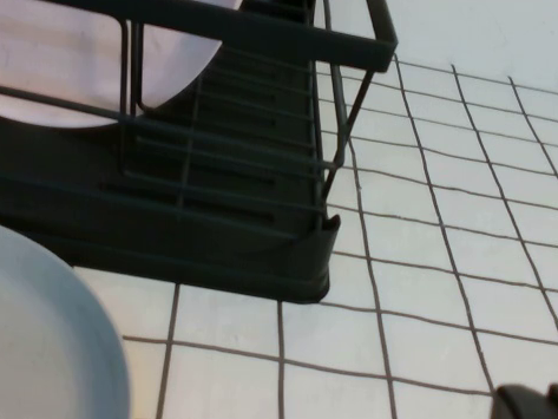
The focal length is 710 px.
[request] the depth at point [319, 333]? No need to be exact.
[reply] 32 centimetres
[request] the depth at point [468, 191]? No need to be exact.
[reply] 44 centimetres
[request] the depth at point [421, 112]? No need to be exact.
[reply] 50 centimetres
[request] the depth at point [374, 341]? No need to be exact.
[reply] 33 centimetres
